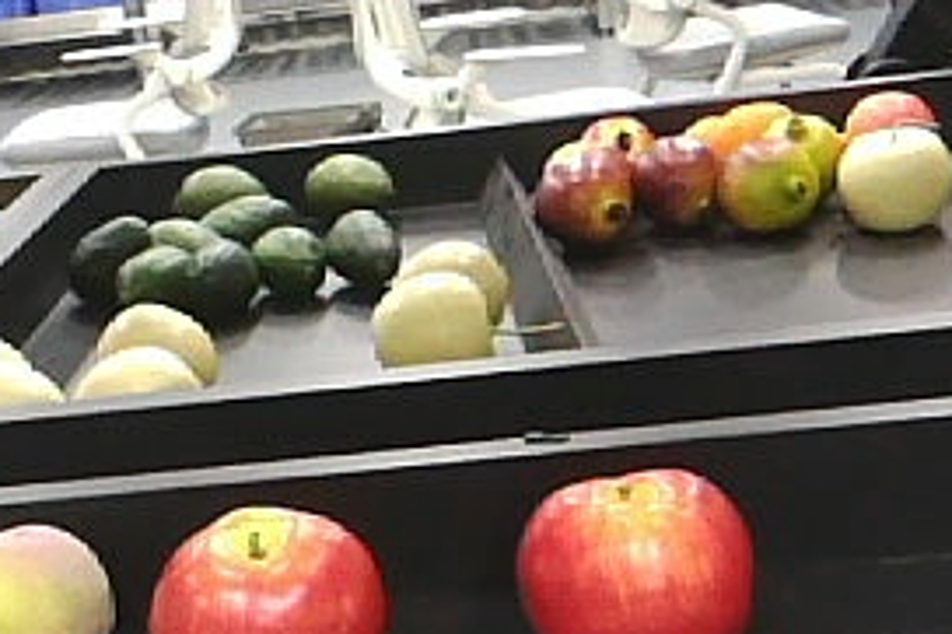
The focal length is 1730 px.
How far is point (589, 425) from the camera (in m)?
0.910
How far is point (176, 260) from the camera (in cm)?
130.0
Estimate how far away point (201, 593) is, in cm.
69.5
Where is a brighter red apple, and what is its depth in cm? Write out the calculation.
Location: (631, 558)
Edges: (519, 583), (750, 583)
Size in the image = 750 - 519 = 231 px
Real size ~ 9.3 cm
Distance = focal length * real size / size in the image = 1730 * 9.3 / 231 = 69.6 cm
